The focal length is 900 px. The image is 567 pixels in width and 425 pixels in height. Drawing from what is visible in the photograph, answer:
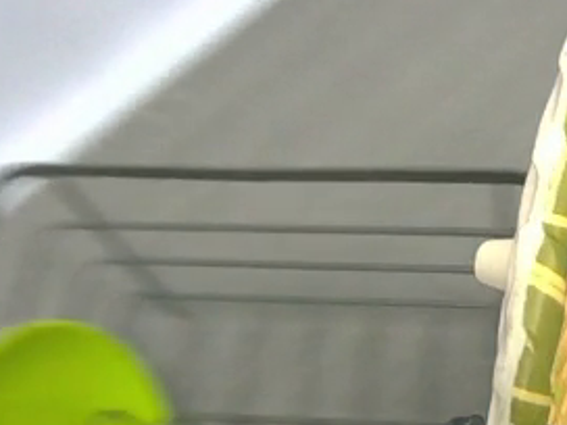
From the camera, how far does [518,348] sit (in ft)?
0.31

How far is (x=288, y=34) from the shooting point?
567mm

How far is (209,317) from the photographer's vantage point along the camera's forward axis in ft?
1.62

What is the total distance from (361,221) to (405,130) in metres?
0.06

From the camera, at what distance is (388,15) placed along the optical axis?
1.809ft

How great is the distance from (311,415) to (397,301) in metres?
0.07

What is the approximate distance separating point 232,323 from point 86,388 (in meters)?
0.10

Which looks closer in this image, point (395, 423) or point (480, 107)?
point (395, 423)

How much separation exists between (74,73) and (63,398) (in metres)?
0.23

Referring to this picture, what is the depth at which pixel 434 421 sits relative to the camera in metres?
0.43

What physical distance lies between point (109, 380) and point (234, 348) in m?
0.08

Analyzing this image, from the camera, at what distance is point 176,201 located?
536 mm

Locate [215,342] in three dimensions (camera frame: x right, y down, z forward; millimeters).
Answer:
(-33, 68, 486)

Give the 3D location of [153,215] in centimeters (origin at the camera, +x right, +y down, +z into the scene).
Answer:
(-6.8, 0.3, 53.6)

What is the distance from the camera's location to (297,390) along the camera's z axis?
18.04 inches

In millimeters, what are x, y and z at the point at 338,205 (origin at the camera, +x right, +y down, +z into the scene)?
(31, -4, 501)

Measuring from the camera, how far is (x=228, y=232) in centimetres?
51.5

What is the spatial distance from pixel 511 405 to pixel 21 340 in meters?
0.31

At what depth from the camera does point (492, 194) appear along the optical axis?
0.47 meters
